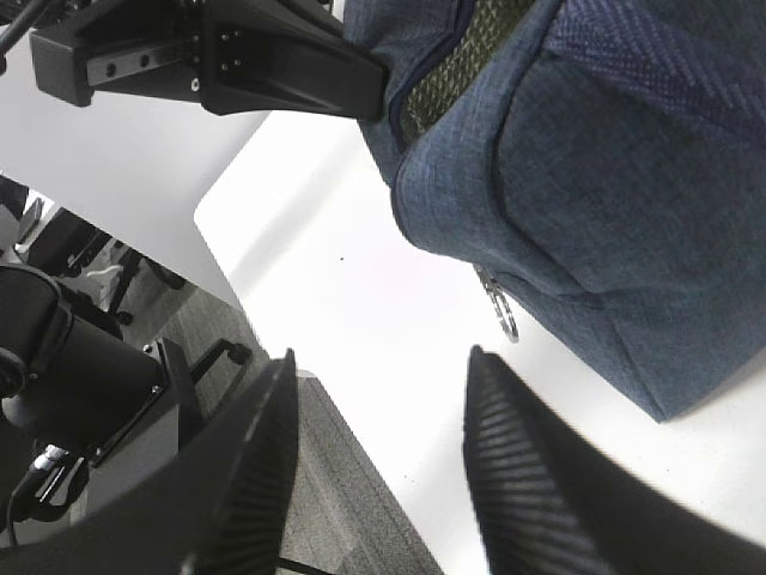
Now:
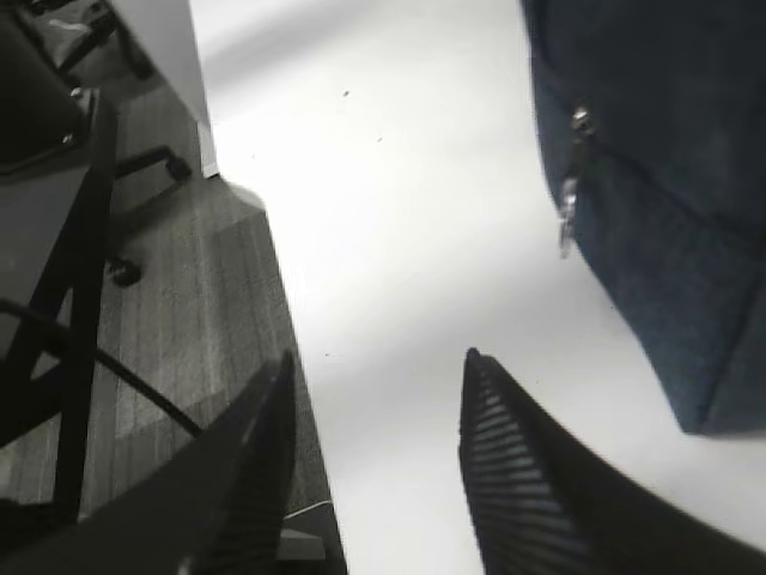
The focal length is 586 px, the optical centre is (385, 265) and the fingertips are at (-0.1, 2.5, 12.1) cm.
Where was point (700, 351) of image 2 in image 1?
[620, 368]
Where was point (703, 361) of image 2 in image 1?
[625, 373]
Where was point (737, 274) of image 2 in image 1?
[596, 319]
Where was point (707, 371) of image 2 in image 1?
[633, 379]
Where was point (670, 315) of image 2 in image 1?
[592, 352]
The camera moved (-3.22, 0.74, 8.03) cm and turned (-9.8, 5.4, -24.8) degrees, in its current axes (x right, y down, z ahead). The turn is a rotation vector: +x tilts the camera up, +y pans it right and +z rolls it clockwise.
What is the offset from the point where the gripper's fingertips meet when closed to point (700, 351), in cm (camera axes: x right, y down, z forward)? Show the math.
Match in image 1: (620, 368)
Lens distortion: small
With the camera's turn undone = (620, 368) rotated by (9.8, -5.4, 24.8) degrees = (514, 341)
Parallax in x = 514 - 700 = -186 px
Pixels from centre = 514 - 385 = 129 px
Depth = (focal length · move right - pixels from centre · move ahead) / parallax = (586 · (-3.22) - 129 · 8.03) / (-186) = (-1886.92 - 1035.87) / (-186) = -2922.79 / (-186) = 15.7 cm
Right of the camera = (x - centre x) · depth / focal length = (700 - 385) · 15.7 / 586 = 8.4 cm
Down from the camera = (y - centre y) · depth / focal length = (351 - 265) · 15.7 / 586 = 2.3 cm
Offset = (right, down, depth) - fingertips = (8.4, 2.3, 15.7) - (-0.1, 2.5, 12.1) = (8.5, -0.2, 3.6) cm
Would the fingertips close on that exact spot? no
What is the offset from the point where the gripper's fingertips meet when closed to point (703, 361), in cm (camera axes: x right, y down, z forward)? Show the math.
Match in image 1: (625, 373)
Lens distortion: small
With the camera's turn undone = (625, 373) rotated by (9.8, -5.4, 24.8) degrees = (516, 347)
Parallax in x = 516 - 703 = -187 px
Pixels from centre = 516 - 385 = 131 px
Depth = (focal length · move right - pixels from centre · move ahead) / parallax = (586 · (-3.22) - 131 · 8.03) / (-187) = (-1886.92 - 1051.93) / (-187) = -2938.85 / (-187) = 15.7 cm
Right of the camera = (x - centre x) · depth / focal length = (703 - 385) · 15.7 / 586 = 8.5 cm
Down from the camera = (y - centre y) · depth / focal length = (361 - 265) · 15.7 / 586 = 2.6 cm
Offset = (right, down, depth) - fingertips = (8.5, 2.6, 15.7) - (-0.1, 2.5, 12.1) = (8.6, 0.1, 3.6) cm
Would the fingertips close on that exact spot? no
